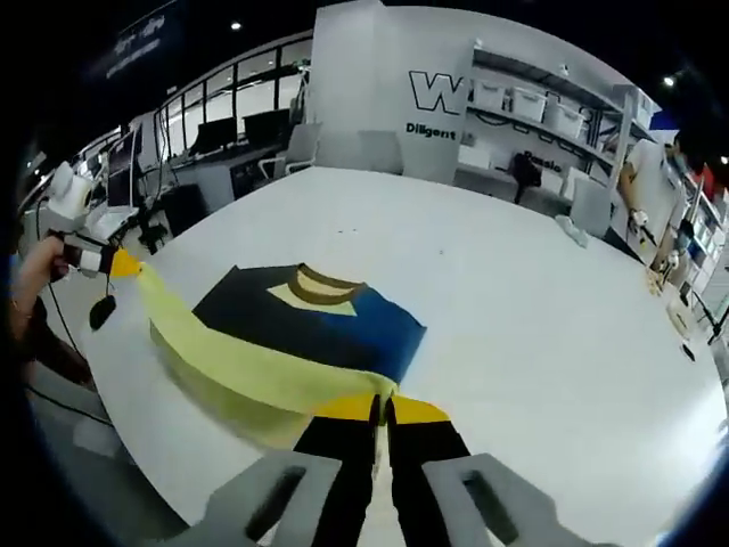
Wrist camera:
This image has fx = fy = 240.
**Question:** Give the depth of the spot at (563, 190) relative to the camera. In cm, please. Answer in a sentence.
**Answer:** Looking through the camera, the spot at (563, 190) is about 155.2 centimeters away.

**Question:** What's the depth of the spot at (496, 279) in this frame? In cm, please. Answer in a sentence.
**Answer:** From the viewpoint of this photo, the spot at (496, 279) is 43.6 centimeters away.

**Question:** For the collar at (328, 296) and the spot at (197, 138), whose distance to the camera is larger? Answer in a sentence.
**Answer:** Seen from the camera, of the collar at (328, 296) and the spot at (197, 138) the further one is the spot at (197, 138).

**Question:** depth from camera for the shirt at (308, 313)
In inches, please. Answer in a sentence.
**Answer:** In this image, the depth of the shirt at (308, 313) is roughly 13.2 inches.

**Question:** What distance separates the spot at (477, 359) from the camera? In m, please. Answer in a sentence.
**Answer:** The spot at (477, 359) is at a depth of 0.294 meters.

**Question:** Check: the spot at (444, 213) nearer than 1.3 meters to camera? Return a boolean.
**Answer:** True

